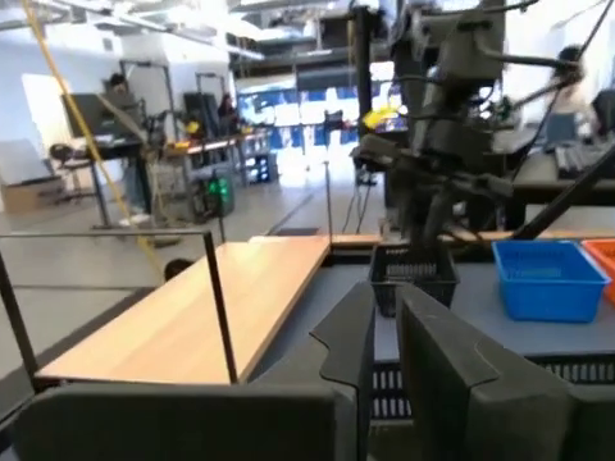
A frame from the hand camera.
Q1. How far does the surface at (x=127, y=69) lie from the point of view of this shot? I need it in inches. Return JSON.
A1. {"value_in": 163.7}

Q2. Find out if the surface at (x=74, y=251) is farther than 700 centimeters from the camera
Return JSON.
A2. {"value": false}

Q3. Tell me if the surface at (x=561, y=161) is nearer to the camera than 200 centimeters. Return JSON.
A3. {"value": true}

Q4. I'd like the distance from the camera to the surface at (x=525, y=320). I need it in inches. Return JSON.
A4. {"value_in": 18.7}

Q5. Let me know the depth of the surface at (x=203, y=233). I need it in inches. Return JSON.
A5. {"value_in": 12.5}

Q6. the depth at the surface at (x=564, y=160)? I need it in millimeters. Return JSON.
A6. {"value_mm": 1011}

